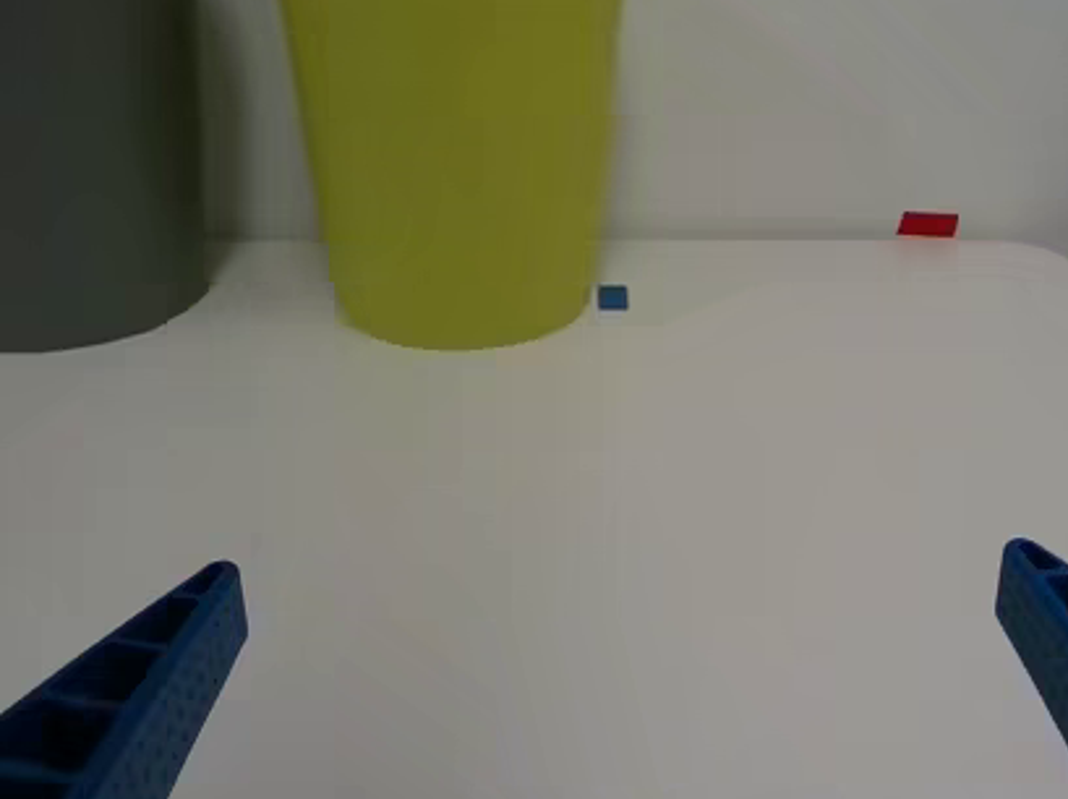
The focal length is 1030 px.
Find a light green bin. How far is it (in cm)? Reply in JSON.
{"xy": [463, 129], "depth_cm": 52.0}
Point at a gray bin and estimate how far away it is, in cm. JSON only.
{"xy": [90, 121], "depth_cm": 51.9}
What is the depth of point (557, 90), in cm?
53.2
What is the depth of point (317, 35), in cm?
51.4
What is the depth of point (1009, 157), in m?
0.752
